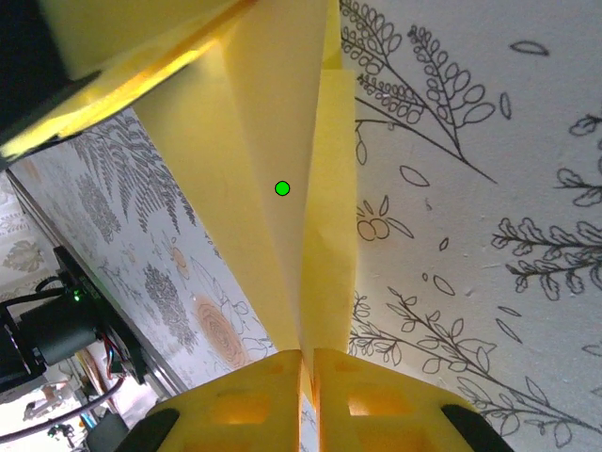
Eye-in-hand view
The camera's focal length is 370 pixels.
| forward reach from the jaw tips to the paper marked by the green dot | 2.0 centimetres |
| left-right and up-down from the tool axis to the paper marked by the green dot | 0.6 centimetres left, then 4.0 centimetres up |
